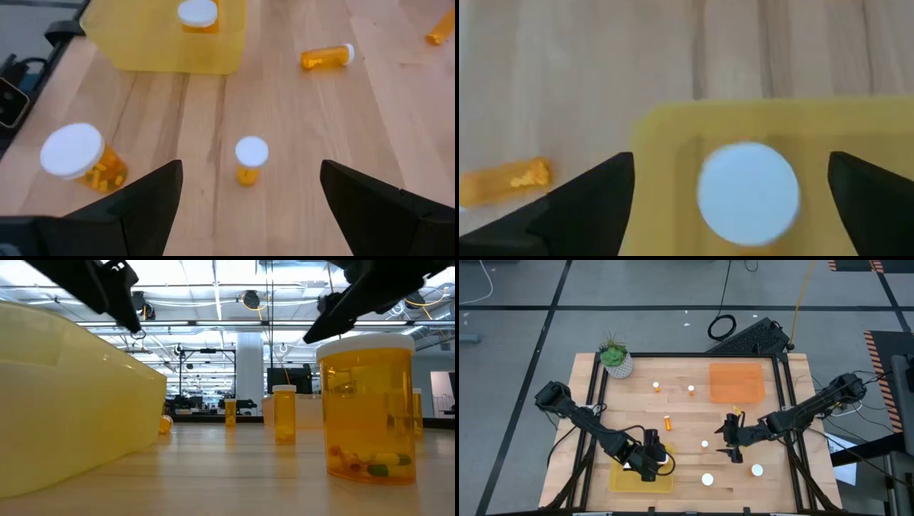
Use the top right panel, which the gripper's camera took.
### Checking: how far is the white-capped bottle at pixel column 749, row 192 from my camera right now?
About 5.9 inches

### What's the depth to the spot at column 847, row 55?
About 8.6 inches

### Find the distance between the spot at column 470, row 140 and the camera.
About 10.1 inches

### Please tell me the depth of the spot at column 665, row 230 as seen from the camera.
About 8.7 inches

